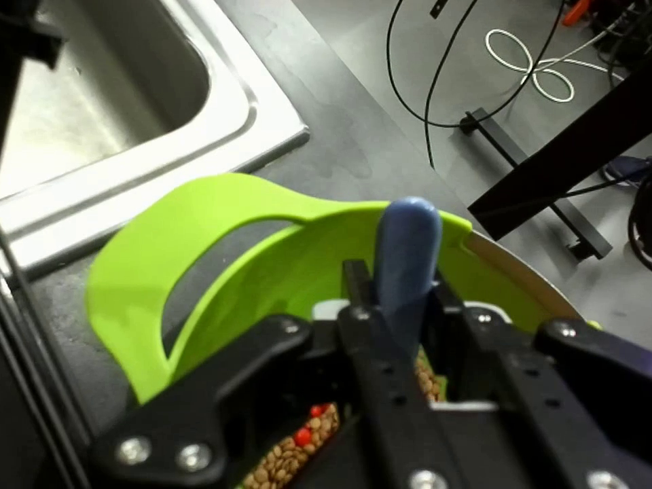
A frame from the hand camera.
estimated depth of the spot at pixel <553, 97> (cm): 193.7
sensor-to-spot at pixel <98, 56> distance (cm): 42.3
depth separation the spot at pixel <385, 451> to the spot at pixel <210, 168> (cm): 21.1
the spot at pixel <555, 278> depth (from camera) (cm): 156.1
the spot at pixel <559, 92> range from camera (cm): 196.2
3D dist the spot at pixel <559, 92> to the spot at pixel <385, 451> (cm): 217.8
